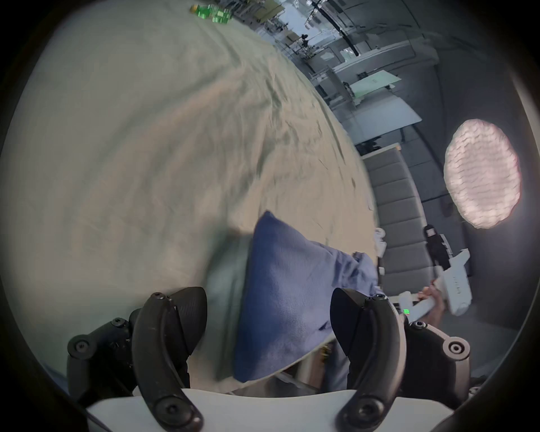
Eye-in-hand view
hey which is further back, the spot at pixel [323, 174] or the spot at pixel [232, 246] Farther: the spot at pixel [323, 174]
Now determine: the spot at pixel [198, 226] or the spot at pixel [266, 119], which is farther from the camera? Farther: the spot at pixel [266, 119]
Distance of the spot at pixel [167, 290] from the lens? It's about 8.4 cm away.
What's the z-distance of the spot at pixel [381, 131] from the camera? The camera is 214.5 cm from the spot at pixel [381, 131].
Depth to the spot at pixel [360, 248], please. 46.8 cm, roughly.
